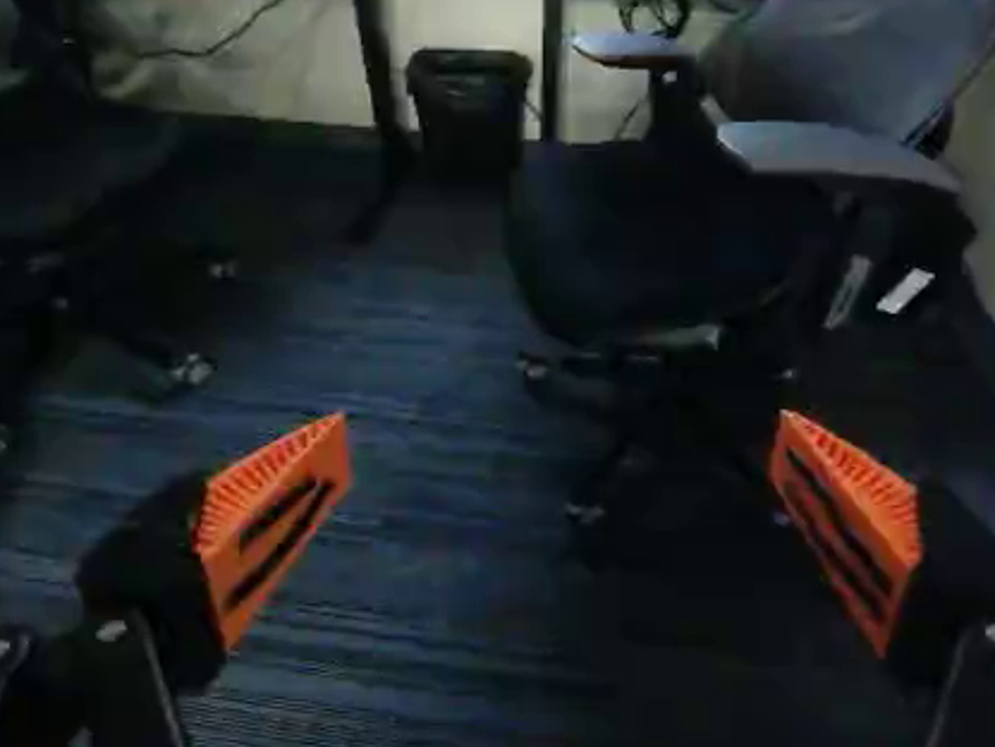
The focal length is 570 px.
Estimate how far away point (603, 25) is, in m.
1.74
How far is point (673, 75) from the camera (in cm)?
103.1
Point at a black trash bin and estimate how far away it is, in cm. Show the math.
Location: (469, 94)
Edge pixels: (464, 183), (470, 52)
Apparent size = sqrt((470 - 464)**2 + (183 - 52)**2) = 131 px
Physical size ~ 41.2 cm
Distance = focal length * physical size / apparent size = 570 * 41.2 / 131 = 179.3 cm
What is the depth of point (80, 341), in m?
1.36
